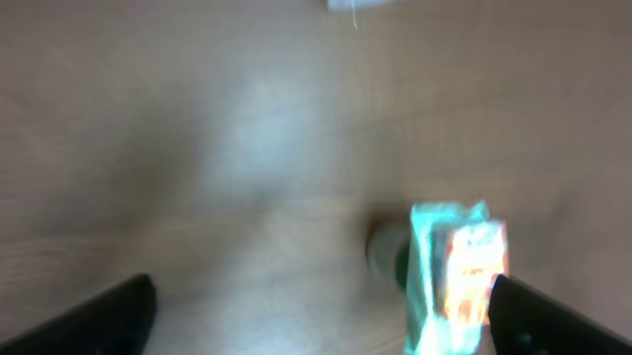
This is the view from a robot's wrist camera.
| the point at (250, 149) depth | 31 cm |
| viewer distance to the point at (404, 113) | 36 cm |
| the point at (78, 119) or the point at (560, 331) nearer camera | the point at (560, 331) |
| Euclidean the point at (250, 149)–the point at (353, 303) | 20 cm |
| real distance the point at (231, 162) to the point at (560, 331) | 28 cm |
